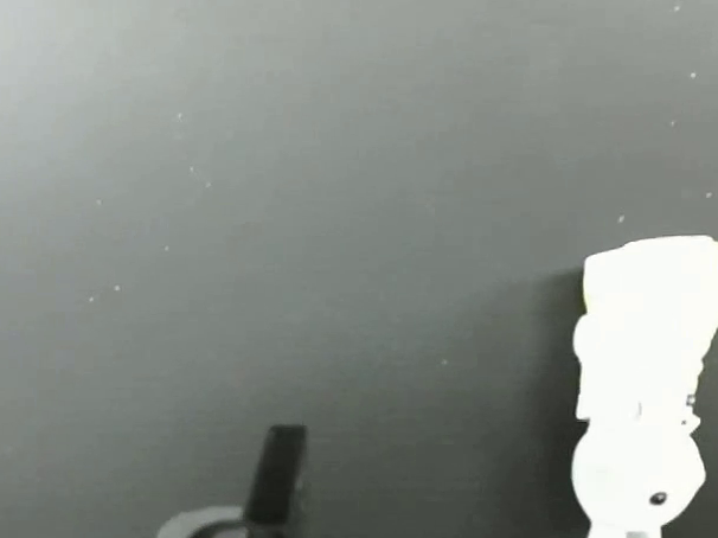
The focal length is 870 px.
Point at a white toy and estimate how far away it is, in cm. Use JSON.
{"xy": [659, 280], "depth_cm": 23.4}
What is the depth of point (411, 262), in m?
0.247
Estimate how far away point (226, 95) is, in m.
0.239
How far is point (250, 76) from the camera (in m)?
0.237
